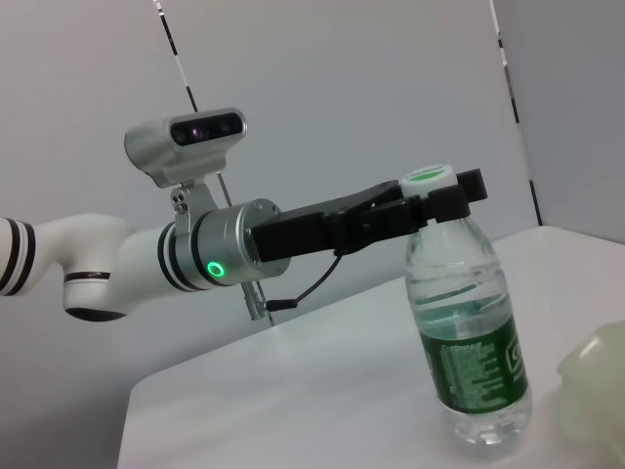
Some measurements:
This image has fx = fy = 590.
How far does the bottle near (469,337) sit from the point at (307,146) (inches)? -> ~17.0 inches
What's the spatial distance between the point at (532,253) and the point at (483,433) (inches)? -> ~15.2 inches
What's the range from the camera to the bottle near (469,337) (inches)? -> ~15.1 inches
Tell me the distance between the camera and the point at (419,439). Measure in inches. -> ~18.2 inches
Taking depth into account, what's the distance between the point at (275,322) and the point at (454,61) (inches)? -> ~16.4 inches
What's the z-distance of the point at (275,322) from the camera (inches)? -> ~31.2 inches
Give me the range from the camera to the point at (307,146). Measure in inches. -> ~29.9 inches
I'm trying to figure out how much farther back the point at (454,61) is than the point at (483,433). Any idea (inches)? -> ~14.0 inches
